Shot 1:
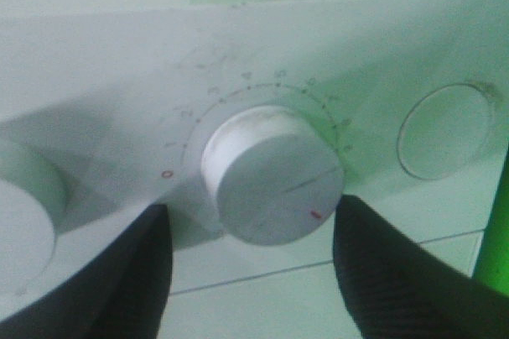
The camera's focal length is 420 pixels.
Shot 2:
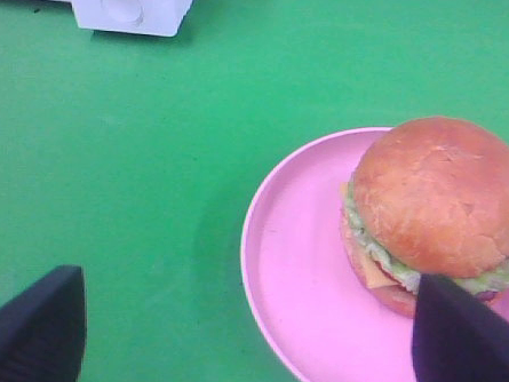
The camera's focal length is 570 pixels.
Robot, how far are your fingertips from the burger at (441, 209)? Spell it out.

seven inches

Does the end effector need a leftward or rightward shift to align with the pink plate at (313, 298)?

right

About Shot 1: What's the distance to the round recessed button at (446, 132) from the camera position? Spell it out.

five inches

